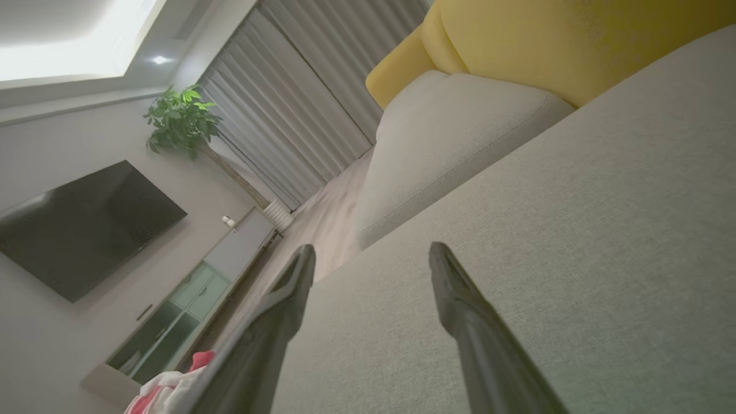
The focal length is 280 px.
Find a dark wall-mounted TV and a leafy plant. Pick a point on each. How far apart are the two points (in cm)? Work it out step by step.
Dark wall-mounted TV: at (80, 230), depth: about 199.8 cm
Leafy plant: at (181, 117), depth: about 301.5 cm
Offset in the image plane: about 122.1 cm
Depth offset = 301.5 - 199.8 = 101.7 cm
Distance = sqrt(offset in the image plane^2 + depth offset^2) = sqrt(122.1^2 + 101.7^2) = 158.9 cm
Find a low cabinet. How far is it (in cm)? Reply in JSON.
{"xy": [196, 299], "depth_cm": 217.4}
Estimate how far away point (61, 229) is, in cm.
190.3
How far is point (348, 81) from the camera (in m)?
3.512
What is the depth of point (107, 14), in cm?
225.9
